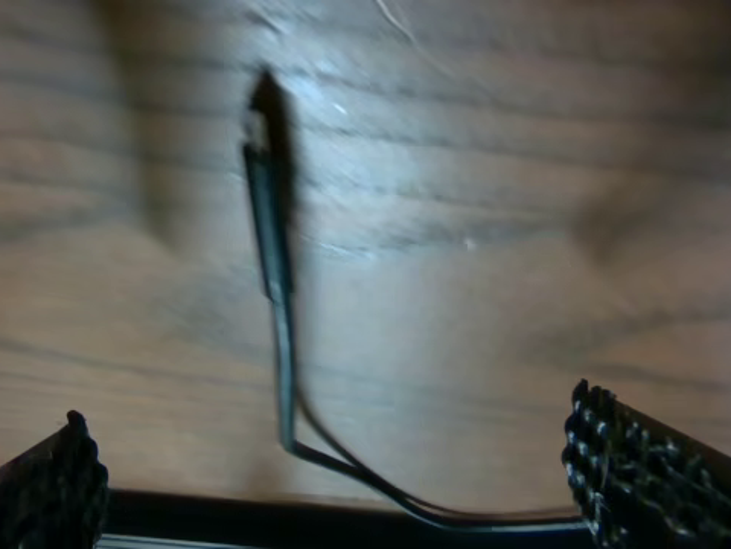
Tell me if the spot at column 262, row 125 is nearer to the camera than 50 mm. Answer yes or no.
no
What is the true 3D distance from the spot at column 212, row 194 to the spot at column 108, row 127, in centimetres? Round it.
2 cm
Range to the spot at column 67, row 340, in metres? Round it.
0.14 m
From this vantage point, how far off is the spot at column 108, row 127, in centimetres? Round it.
8 cm
